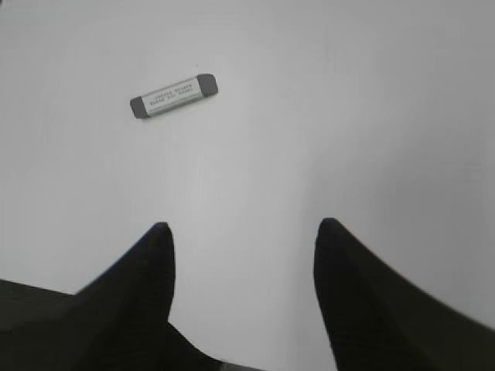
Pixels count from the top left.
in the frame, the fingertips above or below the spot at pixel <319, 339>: Above.
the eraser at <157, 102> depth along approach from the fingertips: 17.1 cm.
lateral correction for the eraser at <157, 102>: Left.
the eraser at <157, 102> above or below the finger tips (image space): Above.
